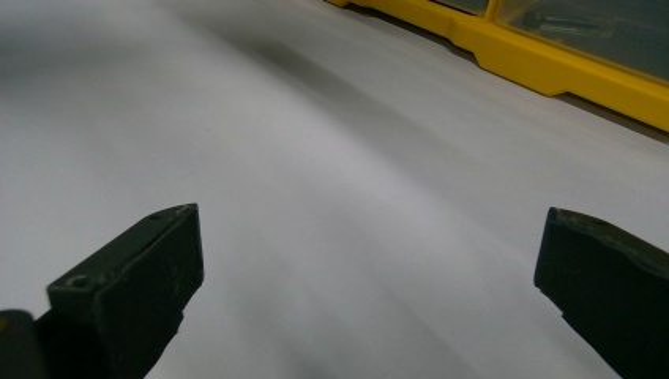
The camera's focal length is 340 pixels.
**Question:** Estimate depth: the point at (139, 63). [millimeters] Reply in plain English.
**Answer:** From the viewpoint of this photo, the point at (139, 63) is 257 mm away.

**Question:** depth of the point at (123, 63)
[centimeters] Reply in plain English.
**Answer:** The point at (123, 63) has a depth from the camera of 25.8 cm.

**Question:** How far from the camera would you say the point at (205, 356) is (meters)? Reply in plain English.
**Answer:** In this image, the depth of the point at (205, 356) is roughly 0.125 m.

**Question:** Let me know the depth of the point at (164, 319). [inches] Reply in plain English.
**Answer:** Along the camera's viewing axis, the point at (164, 319) is 2.9 in out.

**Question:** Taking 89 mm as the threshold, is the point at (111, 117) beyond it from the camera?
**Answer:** Yes.

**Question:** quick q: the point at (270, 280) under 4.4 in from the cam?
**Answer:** No.

